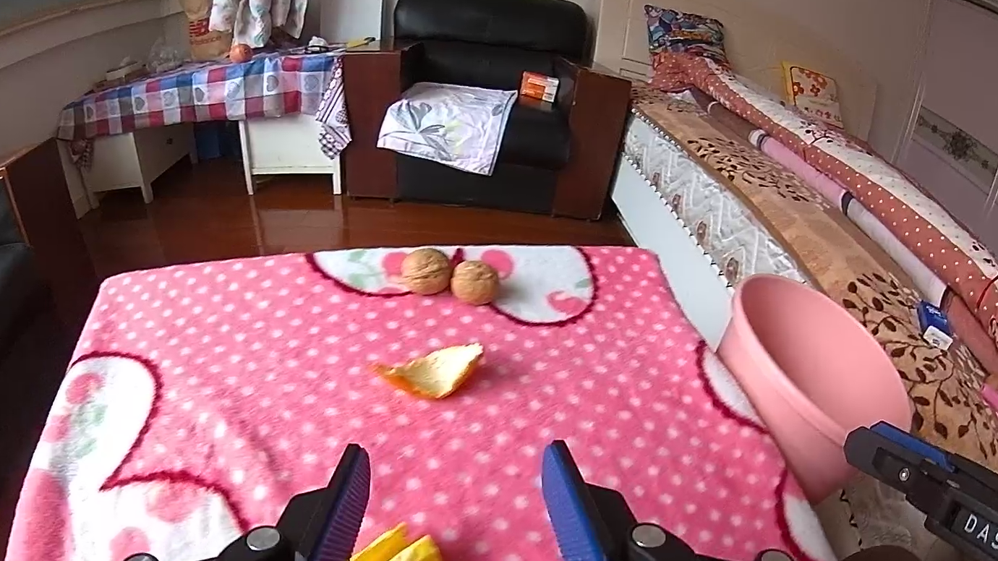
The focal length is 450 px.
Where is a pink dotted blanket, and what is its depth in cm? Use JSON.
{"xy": [231, 373], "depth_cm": 27.0}
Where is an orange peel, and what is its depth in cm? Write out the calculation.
Pixel: (431, 371)
Endpoints: (391, 385), (477, 365)
Apparent span = sqrt((477 - 391)^2 + (385 - 365)^2) = 88 px
True span ≈ 5.5 cm
Depth = focal length * true span / apparent span = 450 * 5.5 / 88 = 28.1 cm
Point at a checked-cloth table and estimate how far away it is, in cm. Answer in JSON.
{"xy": [202, 93], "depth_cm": 118.8}
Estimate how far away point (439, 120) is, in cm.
126.1
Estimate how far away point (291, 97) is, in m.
1.252
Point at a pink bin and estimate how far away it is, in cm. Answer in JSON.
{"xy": [809, 373], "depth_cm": 40.1}
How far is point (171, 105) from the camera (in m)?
1.203
